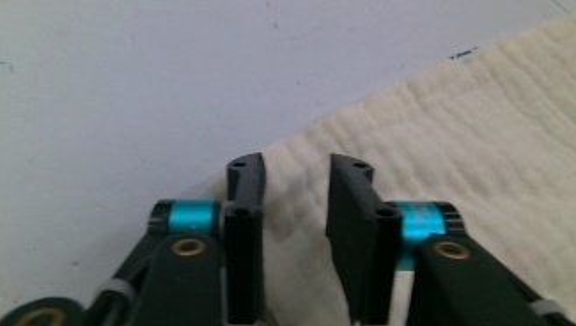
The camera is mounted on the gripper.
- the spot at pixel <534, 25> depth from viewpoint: 19.4 centimeters
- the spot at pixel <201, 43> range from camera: 14.2 centimeters
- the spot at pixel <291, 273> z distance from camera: 9.3 centimeters
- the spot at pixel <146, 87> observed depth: 12.7 centimeters
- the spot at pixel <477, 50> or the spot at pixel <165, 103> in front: the spot at pixel <165, 103>
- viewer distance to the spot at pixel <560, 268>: 11.7 centimeters
